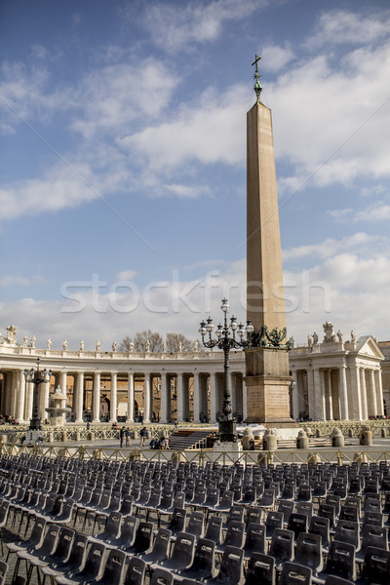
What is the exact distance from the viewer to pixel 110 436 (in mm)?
44906

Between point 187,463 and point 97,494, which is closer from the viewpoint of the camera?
point 97,494

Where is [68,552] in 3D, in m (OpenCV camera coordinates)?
(-1.78, 3.66, 7.07)

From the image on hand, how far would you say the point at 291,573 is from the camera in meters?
5.93

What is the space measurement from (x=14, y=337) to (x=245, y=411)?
113 feet

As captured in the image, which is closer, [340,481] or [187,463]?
[340,481]

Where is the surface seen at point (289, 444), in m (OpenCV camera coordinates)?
(5.16, 8.32, 27.52)

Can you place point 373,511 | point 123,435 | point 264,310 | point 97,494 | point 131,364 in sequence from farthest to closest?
point 131,364, point 123,435, point 264,310, point 97,494, point 373,511

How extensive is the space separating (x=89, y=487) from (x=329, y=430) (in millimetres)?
33669

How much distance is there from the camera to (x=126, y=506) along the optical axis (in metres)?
10.2

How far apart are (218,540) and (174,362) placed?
64946 millimetres

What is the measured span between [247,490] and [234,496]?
1.04ft

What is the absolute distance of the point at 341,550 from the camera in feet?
20.5

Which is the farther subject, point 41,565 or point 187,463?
point 187,463

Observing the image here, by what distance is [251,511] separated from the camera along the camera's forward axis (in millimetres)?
8789

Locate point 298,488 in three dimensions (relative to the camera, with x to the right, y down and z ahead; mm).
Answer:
(2447, 4630, 11820)

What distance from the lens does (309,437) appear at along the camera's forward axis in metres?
34.9

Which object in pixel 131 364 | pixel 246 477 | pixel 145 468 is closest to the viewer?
pixel 246 477

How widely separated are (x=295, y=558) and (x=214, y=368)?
66541mm

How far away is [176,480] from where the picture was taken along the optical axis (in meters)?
13.7

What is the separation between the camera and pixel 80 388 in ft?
235

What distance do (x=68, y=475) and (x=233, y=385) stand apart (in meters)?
66.2

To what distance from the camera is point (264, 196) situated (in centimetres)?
2848
